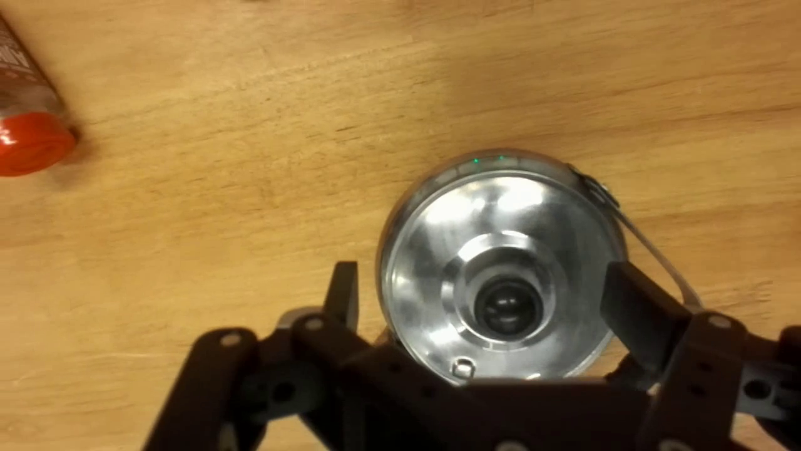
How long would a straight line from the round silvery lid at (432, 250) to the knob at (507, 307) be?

Around 35 millimetres

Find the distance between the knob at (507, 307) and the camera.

Around 168 millimetres

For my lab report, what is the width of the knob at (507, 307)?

Around 24 millimetres

